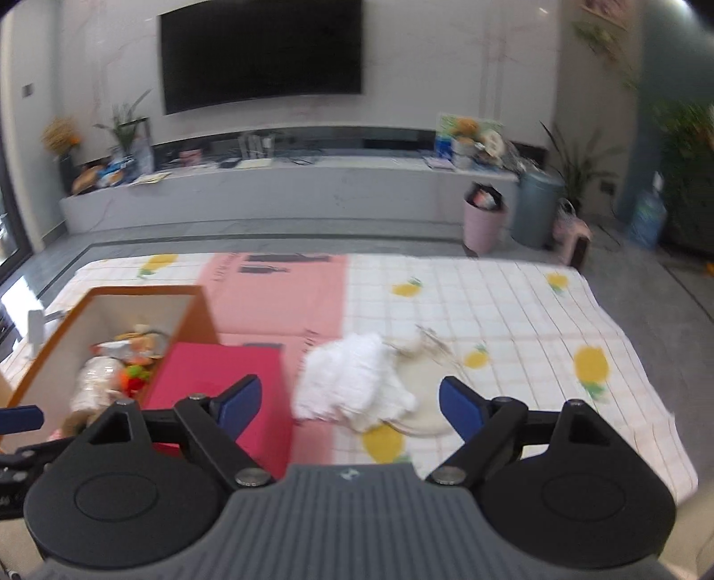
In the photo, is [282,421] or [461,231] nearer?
[282,421]

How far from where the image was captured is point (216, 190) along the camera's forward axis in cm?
169.0

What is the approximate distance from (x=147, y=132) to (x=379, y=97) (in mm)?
1477

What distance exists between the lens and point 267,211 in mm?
1770

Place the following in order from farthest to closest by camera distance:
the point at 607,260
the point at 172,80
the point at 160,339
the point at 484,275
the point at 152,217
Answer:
the point at 152,217 > the point at 607,260 > the point at 172,80 > the point at 484,275 > the point at 160,339

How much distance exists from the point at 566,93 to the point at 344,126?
1.43m

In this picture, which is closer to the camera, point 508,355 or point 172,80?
point 508,355

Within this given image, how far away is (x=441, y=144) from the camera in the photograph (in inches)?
67.92

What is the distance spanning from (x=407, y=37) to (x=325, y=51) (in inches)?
18.03

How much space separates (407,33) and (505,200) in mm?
1083

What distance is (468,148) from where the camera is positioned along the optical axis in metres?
1.62

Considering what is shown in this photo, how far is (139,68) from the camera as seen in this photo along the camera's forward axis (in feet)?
4.56

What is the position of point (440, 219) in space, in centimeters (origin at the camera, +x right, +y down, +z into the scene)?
(48.5, -45.6, 176.8)

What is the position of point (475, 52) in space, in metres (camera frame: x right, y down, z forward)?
(0.682, -1.393, 1.388)

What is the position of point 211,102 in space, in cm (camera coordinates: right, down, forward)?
(-79.5, -112.2, 151.8)

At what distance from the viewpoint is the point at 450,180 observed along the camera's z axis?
5.345 feet

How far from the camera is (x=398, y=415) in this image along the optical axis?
14.30 inches

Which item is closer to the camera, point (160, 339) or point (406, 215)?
point (160, 339)

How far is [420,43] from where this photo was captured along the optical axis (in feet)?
4.54

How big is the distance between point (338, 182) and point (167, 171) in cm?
110.5

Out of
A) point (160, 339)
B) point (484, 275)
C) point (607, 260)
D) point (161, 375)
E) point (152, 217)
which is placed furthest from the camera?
point (152, 217)

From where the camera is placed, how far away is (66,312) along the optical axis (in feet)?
1.61

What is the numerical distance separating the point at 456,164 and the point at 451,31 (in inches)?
31.72
